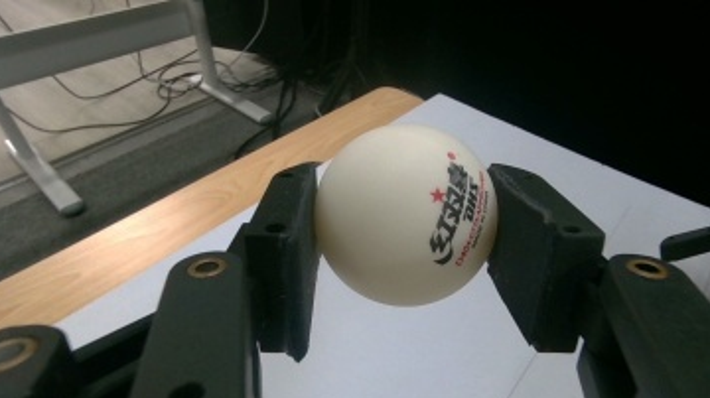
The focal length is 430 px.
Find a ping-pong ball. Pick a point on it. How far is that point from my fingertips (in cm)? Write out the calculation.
Where the fingertips would meet: pixel (393, 218), depth: about 10.8 cm
Ping-pong ball: pixel (405, 209), depth: about 9.3 cm
Ahead = object depth - fingertip depth = 9.3 - 10.8 = -1.5 cm
Right of the fingertips: about 0.2 cm
Down from the fingertips: about -0.1 cm
Distance = sqrt(ahead^2 + right^2 + down^2) = sqrt((-1.5)^2 + 0.2^2 + (-0.1)^2) = 1.5 cm
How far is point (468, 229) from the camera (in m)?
0.098
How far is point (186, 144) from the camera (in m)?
1.707
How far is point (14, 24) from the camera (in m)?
2.387
